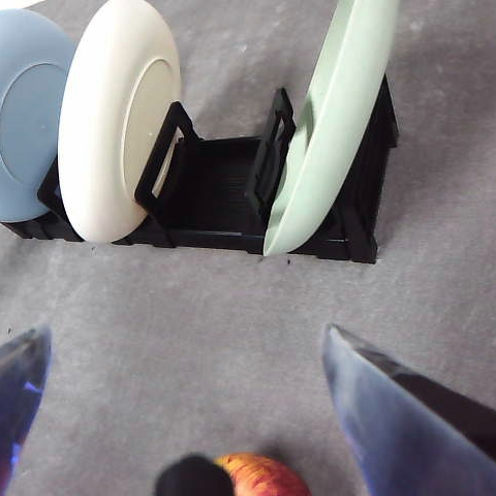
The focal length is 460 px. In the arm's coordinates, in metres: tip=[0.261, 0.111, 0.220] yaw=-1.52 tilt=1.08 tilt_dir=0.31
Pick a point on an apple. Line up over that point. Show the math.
Apple: at (262, 476)
Going straight down, the gripper lands at: (332, 480)
Offset right in the picture ≈ -0.026 m
Offset up in the picture ≈ -0.008 m
Picture right, in the arm's axes = (cos(yaw), sin(yaw)) = (cos(-1.52), sin(-1.52)) = (0.051, -0.999)
Picture up, in the arm's axes = (-sin(yaw), cos(yaw)) = (0.999, 0.051)
Move = offset right × picture right + offset up × picture up = -0.026 × (0.051, -0.999) + (-0.008) × (0.999, 0.051) = (-0.009, 0.026) m
Target = tip + move = (0.261, 0.111) + (-0.009, 0.026) = (0.252, 0.137) m
Distance to move = √((-0.009)² + 0.026²) = 0.028 m
Lined up before the move (within 0.02 m)? 0.028 ≥ 0.02, so no
